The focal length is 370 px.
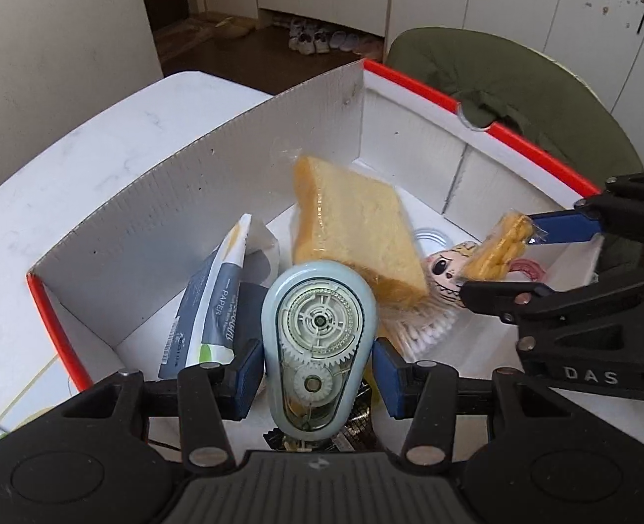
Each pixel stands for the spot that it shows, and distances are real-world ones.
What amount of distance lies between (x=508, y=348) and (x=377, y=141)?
0.655ft

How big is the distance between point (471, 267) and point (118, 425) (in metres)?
0.177

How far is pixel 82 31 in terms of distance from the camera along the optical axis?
0.765 meters

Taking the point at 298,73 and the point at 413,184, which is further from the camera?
the point at 298,73

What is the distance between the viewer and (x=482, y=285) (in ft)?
0.558

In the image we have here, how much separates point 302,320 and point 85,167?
358 millimetres

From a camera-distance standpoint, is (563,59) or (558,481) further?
(563,59)

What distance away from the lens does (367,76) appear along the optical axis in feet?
0.861

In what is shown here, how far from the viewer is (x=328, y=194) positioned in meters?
0.220

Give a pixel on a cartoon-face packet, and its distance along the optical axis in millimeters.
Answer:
[445, 270], 229 millimeters

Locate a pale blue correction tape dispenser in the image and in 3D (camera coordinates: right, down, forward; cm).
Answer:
[318,325], at (-0.1, 2.5, 14.4)

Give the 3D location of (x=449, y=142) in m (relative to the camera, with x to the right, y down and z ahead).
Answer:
(0.093, -0.087, 0.250)

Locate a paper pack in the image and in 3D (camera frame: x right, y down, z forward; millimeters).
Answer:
(218,304), at (-54, 22, 188)

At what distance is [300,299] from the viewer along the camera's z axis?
0.477 feet

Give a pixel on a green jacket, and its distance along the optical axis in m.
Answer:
(494, 77), 0.460 m

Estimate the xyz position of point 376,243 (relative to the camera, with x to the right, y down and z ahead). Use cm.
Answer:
(3.2, -1.1, 21.8)

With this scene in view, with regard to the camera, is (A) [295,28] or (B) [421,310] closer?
(B) [421,310]

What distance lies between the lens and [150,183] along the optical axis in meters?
0.191

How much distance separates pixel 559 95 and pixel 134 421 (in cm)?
57.4

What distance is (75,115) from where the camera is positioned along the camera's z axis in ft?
3.001

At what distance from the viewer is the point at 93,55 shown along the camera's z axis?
84.6 centimetres
